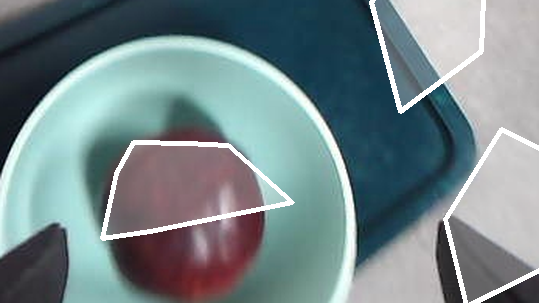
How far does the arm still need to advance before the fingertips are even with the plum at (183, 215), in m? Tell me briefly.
0.100 meters more.
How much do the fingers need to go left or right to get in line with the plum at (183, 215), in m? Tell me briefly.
0.025 meters left, roughly.
